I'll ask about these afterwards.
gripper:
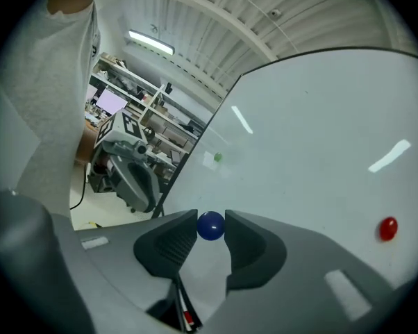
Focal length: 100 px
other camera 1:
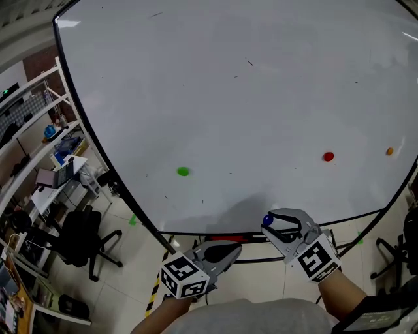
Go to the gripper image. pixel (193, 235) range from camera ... 0.100 meters.
